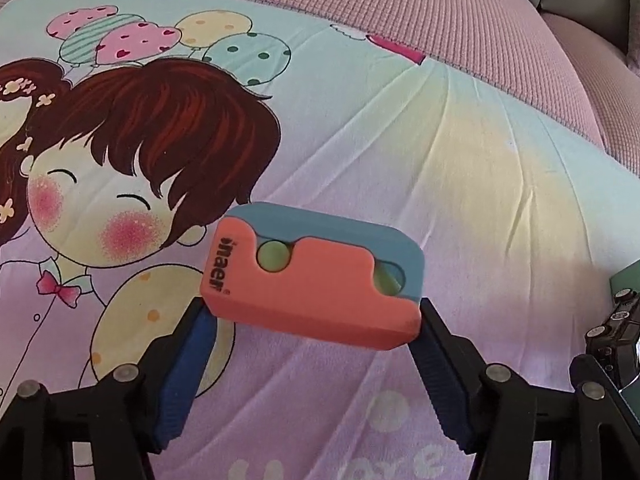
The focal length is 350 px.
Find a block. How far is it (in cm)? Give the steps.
Pixel: (316, 278)
Endpoints: (209, 254), (421, 296)
Apparent size = sqrt((421 - 209)**2 + (296 - 254)**2) = 216 px
Physical size ~ 6.8 cm
Distance from the camera = focal length * physical size / apparent size = 350 * 6.8 / 216 = 11.0 cm
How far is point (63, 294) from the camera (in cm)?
12.9
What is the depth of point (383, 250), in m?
0.110
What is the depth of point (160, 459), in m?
0.104
